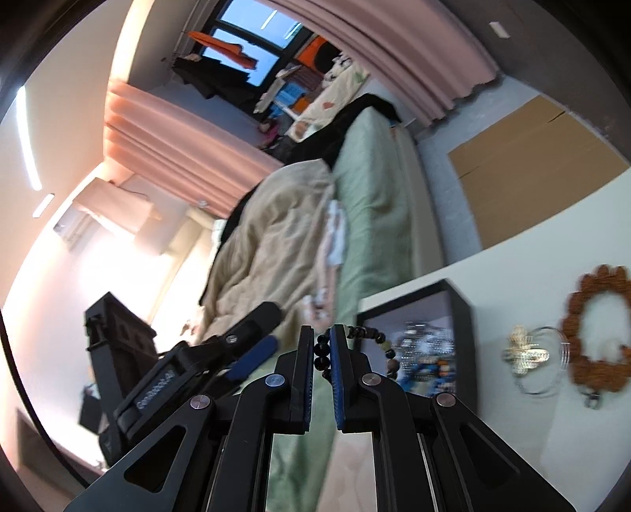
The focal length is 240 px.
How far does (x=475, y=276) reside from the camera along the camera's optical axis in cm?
19.5

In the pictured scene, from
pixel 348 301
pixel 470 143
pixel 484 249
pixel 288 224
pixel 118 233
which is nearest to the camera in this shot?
pixel 348 301

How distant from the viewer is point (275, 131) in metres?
2.03

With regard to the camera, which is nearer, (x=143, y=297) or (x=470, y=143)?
(x=470, y=143)

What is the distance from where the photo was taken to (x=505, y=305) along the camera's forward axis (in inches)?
6.14

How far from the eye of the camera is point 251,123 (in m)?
2.03

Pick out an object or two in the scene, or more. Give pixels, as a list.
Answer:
- bead string [371, 333]
- bead bracelet [595, 327]
- brooch [526, 355]

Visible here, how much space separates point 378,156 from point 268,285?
48.8cm

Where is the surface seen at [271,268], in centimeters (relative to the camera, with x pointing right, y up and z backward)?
(-10.5, 0.5, -53.1)

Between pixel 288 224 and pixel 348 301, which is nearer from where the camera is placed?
pixel 348 301

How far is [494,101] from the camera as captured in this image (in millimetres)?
768

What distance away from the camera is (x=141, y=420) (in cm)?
7.3

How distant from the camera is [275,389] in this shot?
0.07 metres

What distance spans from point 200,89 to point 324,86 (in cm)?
99.8

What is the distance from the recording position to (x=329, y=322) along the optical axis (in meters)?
0.35

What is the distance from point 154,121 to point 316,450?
2.17m

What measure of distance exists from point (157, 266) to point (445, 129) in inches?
93.35

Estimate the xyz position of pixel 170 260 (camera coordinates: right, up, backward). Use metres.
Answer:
(-1.325, 0.089, -1.880)
